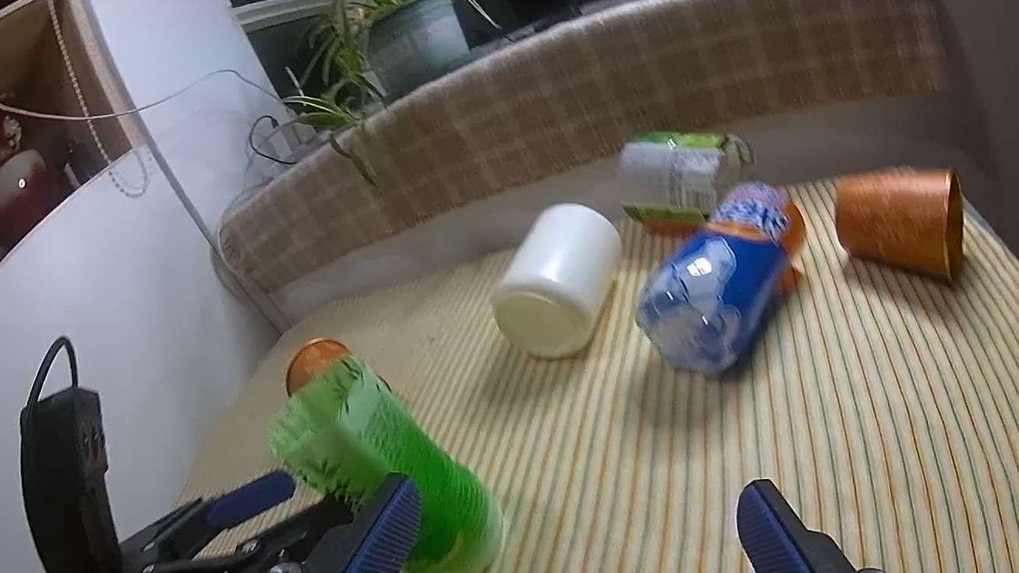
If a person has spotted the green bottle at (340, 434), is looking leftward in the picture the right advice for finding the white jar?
No.
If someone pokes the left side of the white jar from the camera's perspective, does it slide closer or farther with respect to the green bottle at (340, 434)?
Farther.
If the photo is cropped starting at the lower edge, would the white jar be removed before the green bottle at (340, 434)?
No.
